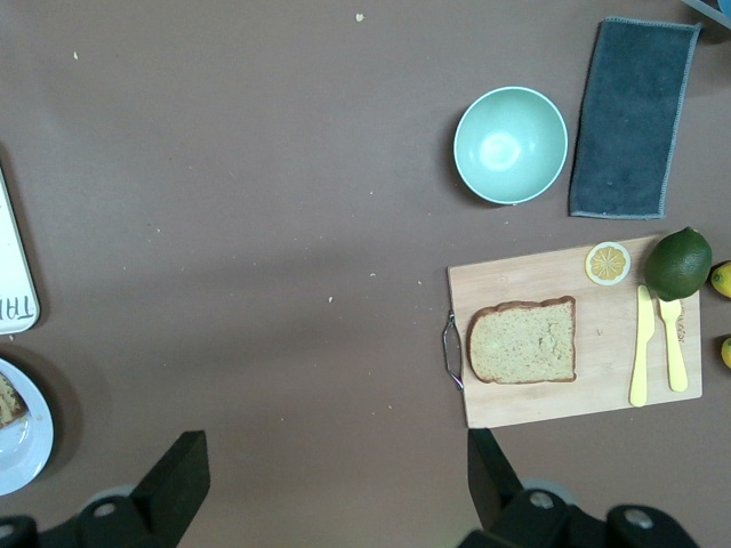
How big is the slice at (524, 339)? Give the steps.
Physical span ≈ 14.5 cm
Edges: (467, 339), (573, 339)
Span in pixels = 573 − 467 = 106 px
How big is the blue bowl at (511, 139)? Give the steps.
Physical span ≈ 13.6 cm
Edges: (510, 87), (510, 203)
Span in pixels = 203 − 87 = 116 px
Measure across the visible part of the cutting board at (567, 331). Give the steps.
Physical span ≈ 23.5 cm
Edges: (462, 347), (635, 322)
Span in pixels = √((635 − 462)² + (347 − 322)²) = 175 px
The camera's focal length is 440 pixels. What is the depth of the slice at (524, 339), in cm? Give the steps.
Depth = focal length × physical span / span in pixels = 440 × 14.5 / 106 = 60.2 cm
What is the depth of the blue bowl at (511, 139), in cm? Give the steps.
Depth = focal length × physical span / span in pixels = 440 × 13.6 / 116 = 51.6 cm
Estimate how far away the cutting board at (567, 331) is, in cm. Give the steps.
Depth = focal length × physical span / span in pixels = 440 × 23.5 / 175 = 59.1 cm
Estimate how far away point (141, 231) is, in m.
0.58
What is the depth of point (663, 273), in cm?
53.2
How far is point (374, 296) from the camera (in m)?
0.60
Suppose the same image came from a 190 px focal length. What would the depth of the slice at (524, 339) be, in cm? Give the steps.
Depth = focal length × physical span / span in pixels = 190 × 14.5 / 106 = 26.0 cm
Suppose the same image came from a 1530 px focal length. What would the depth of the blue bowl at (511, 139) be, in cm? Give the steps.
Depth = focal length × physical span / span in pixels = 1530 × 13.6 / 116 = 179.4 cm
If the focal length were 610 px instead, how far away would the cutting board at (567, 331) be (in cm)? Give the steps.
Depth = focal length × physical span / span in pixels = 610 × 23.5 / 175 = 81.9 cm
